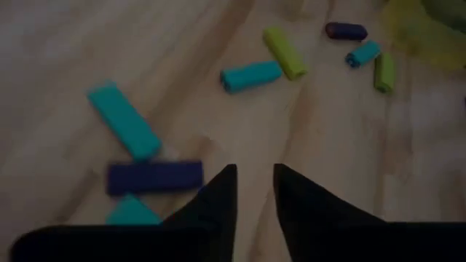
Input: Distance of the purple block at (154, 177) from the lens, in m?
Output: About 0.188 metres.
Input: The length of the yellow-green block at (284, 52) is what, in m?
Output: About 0.080 metres.
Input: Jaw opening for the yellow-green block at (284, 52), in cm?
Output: About 2.9 centimetres.
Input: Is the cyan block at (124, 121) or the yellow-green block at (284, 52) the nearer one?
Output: The cyan block.
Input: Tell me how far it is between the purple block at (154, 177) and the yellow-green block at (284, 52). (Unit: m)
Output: About 0.224 metres.
